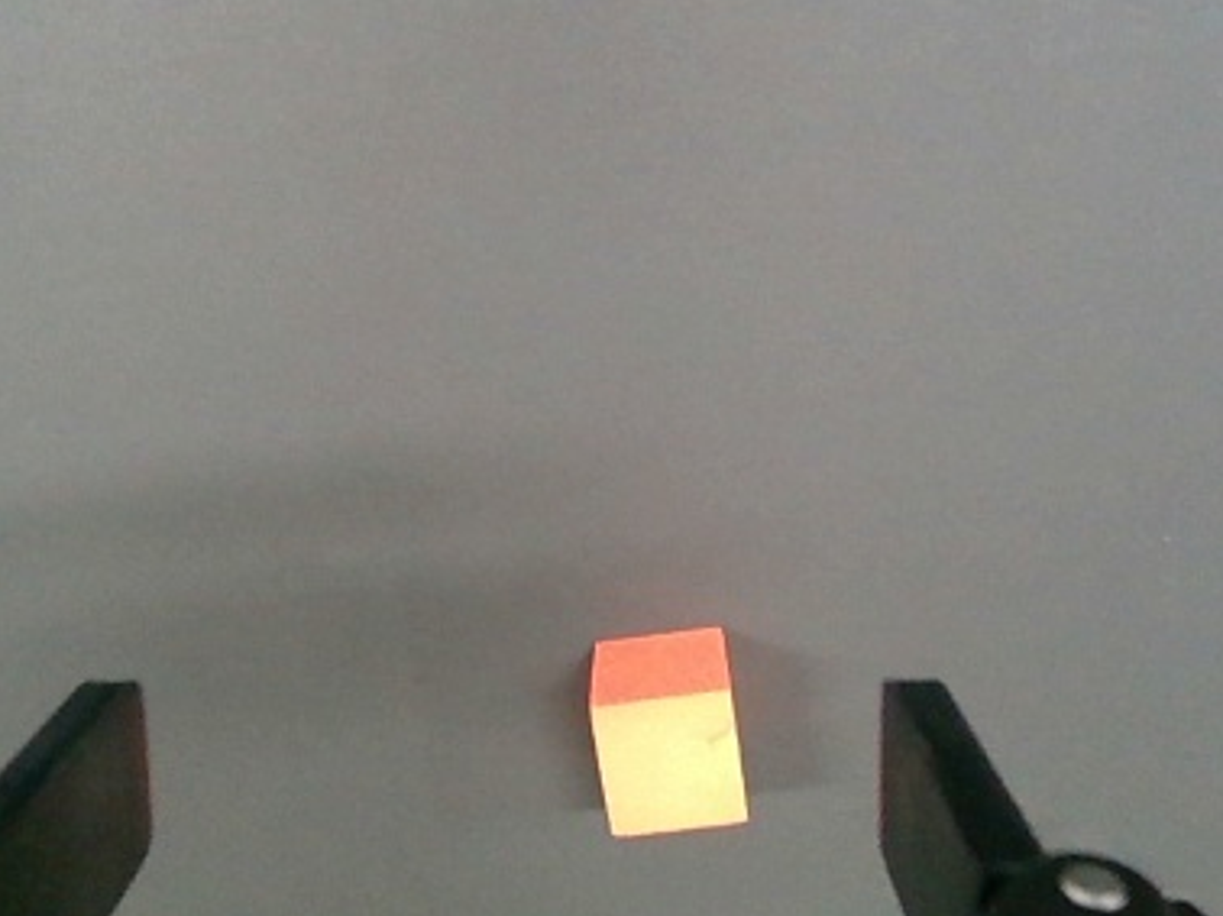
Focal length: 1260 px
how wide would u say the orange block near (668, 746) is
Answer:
59 mm
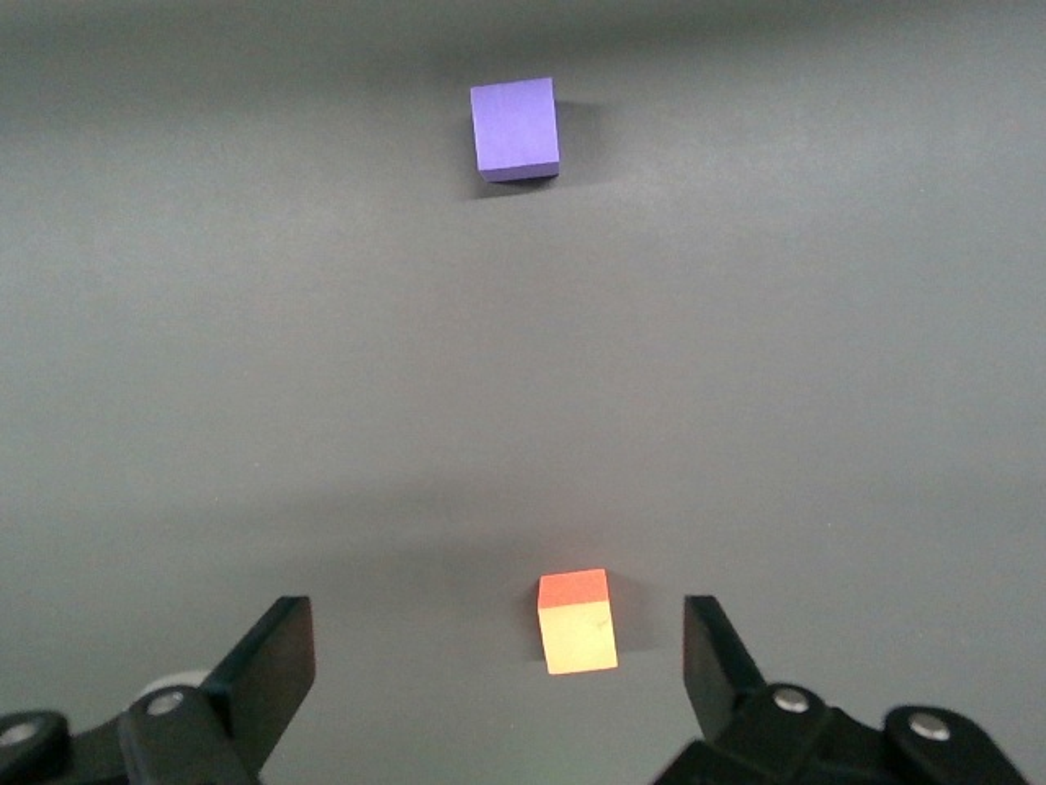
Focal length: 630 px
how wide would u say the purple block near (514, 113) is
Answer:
60 mm
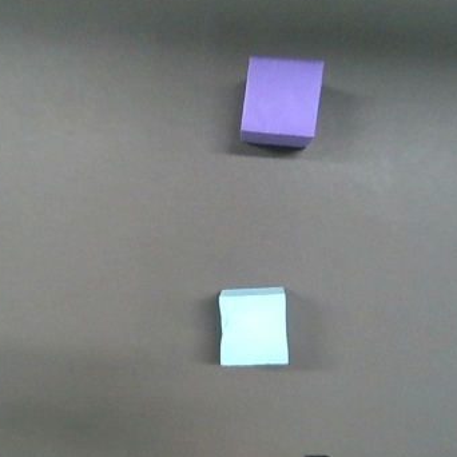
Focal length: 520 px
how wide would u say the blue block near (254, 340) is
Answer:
56 mm
